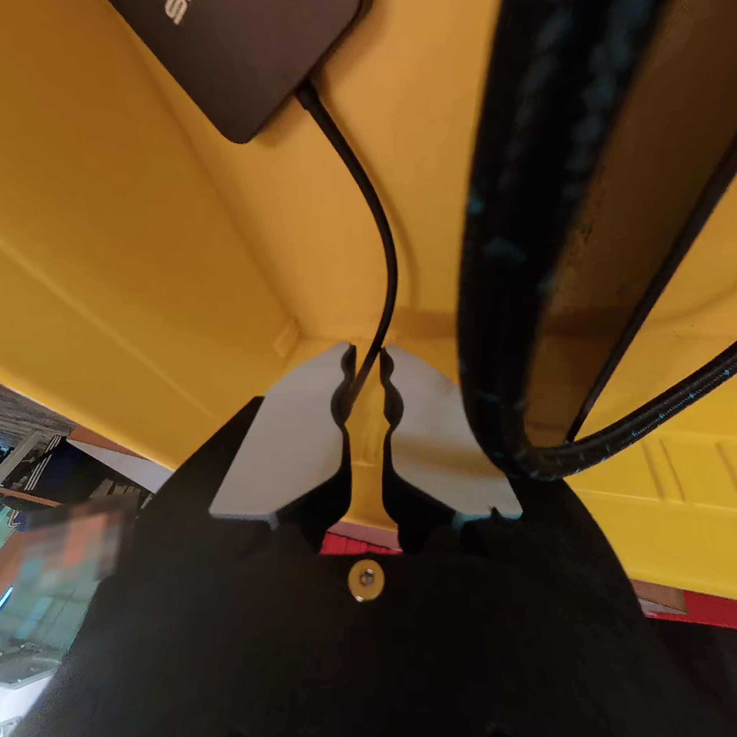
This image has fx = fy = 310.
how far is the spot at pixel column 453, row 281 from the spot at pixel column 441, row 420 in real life 8.1 centimeters
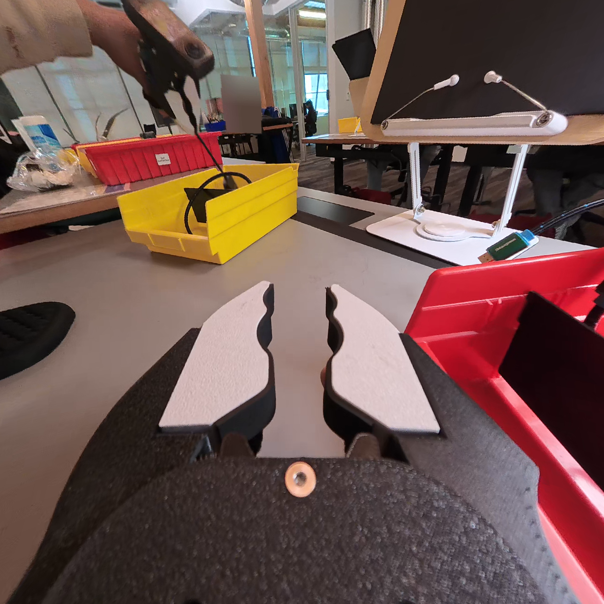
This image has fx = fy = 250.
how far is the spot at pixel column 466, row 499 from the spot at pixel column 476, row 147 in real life 174.6 centimeters
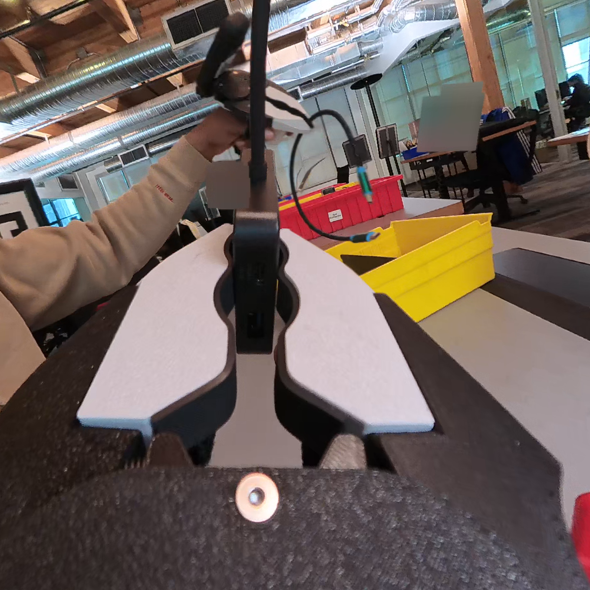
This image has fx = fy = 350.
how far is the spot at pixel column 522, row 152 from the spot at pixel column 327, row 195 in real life 303.2 centimeters
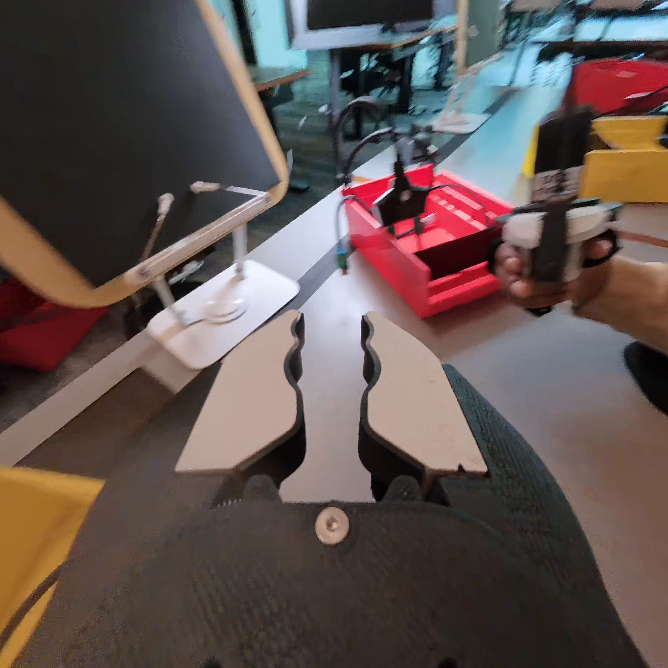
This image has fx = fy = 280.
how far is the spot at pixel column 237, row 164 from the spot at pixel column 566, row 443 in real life 52.6 centimeters
